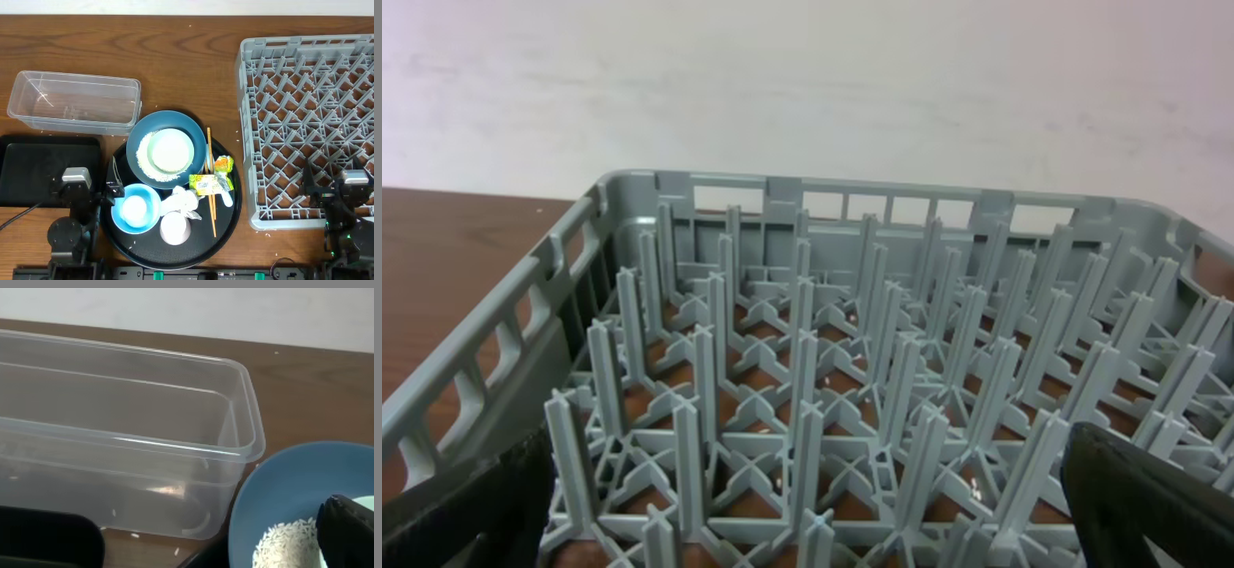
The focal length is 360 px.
| the tub located at [36, 428] depth value | 22.3 cm |
| the dish located at [293, 499] distance along gripper axis | 13.6 cm |
